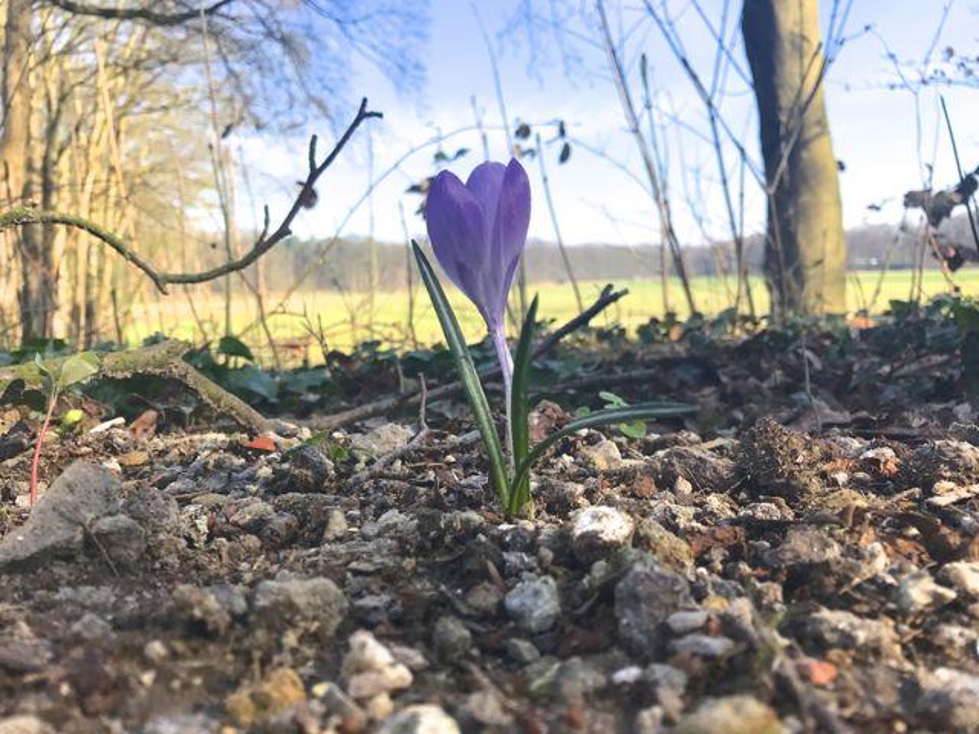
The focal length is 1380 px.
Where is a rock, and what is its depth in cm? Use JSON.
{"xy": [647, 606], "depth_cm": 32.3}
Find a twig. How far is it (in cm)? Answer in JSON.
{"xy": [487, 373], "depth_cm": 61.2}
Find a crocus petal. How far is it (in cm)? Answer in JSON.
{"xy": [510, 227], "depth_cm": 38.7}
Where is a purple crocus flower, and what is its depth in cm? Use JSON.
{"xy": [481, 240], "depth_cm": 38.9}
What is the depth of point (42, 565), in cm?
36.9
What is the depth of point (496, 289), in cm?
39.6
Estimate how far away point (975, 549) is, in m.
0.362
